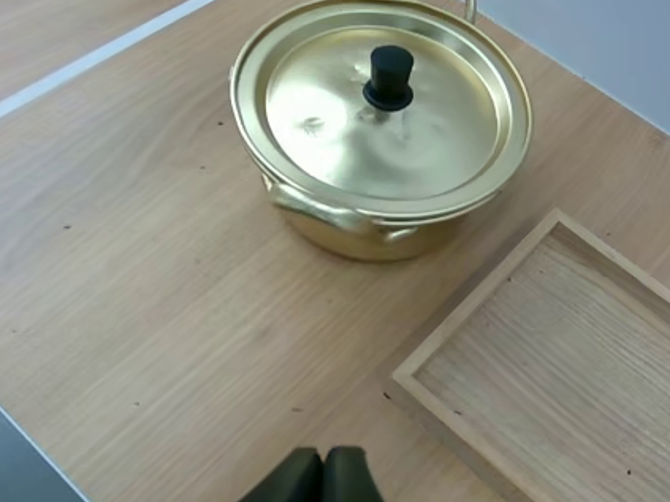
Which one is closer up, the point at 108,418 or the point at 213,266?
[1] the point at 213,266
[2] the point at 108,418
[2] the point at 108,418
Which one is closer up, the point at 119,124 or the point at 415,91?
[1] the point at 119,124
[2] the point at 415,91
[2] the point at 415,91
Which one is closer up, the point at 453,477 or the point at 16,165?
[1] the point at 453,477
[2] the point at 16,165
[1] the point at 453,477
The point at 361,401 is how far from the camera?
[1] 53.7cm
[2] 33.0cm
[3] 12.5cm
[4] 20.3cm
[2] 33.0cm
Calculate the distance from the point at 361,401 to the point at 16,165.
[1] 47.9cm
[2] 26.3cm
[3] 87.2cm
[4] 14.4cm
[2] 26.3cm
How far apart, point to point, are the point at 415,91 and the point at 119,124?
[1] 40.7cm
[2] 20.3cm
[2] 20.3cm
